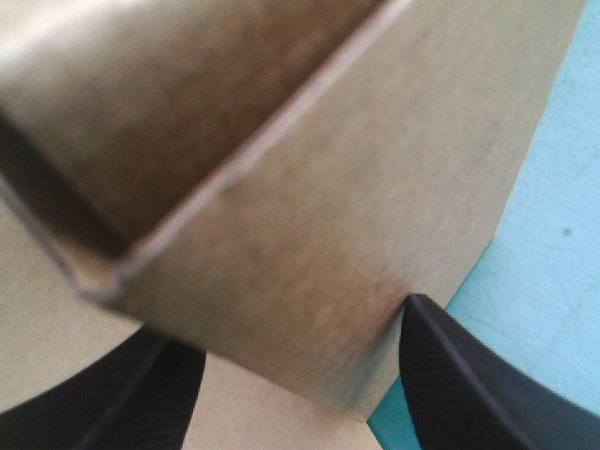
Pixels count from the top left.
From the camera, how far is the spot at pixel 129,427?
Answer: Maybe 2.8 in.
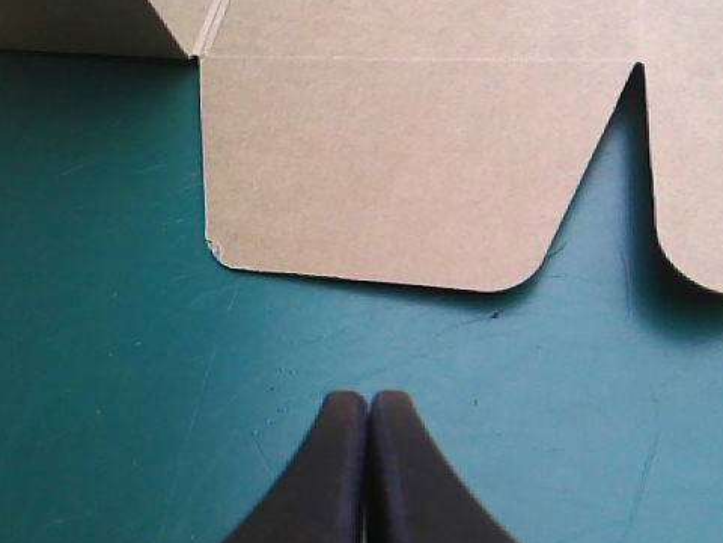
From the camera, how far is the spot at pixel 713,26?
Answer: Maybe 11.7 in.
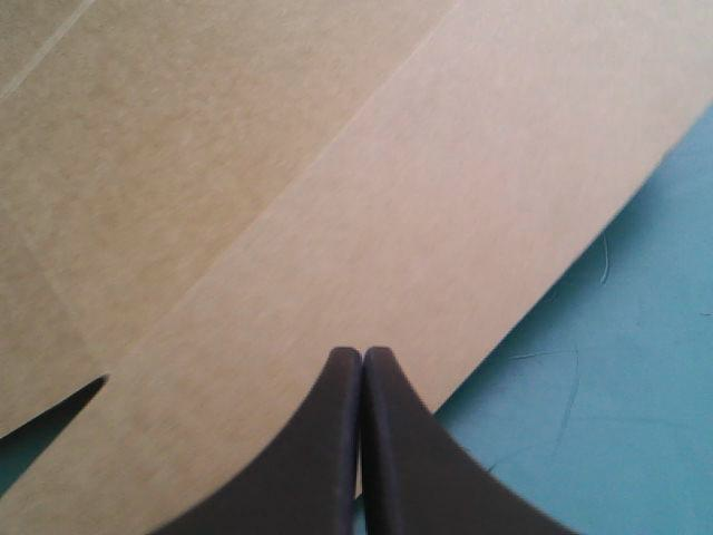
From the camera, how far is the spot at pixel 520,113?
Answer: Maybe 7.3 in.
